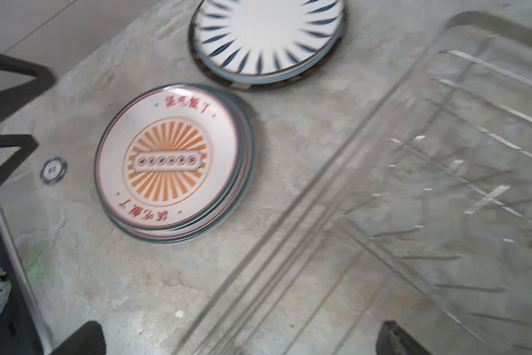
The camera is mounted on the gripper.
Prompt: Based on this wrist cam shot, is the top plate @ 268,18 left of where the TCP is now? Reply YES or NO.
Response: NO

Prompt: How far are the gripper fingertips from the dish rack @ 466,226?
Response: 29.7 centimeters

Prompt: In the direction the gripper is pointing, how far off is the top plate @ 268,18?
Response: 39.0 centimeters

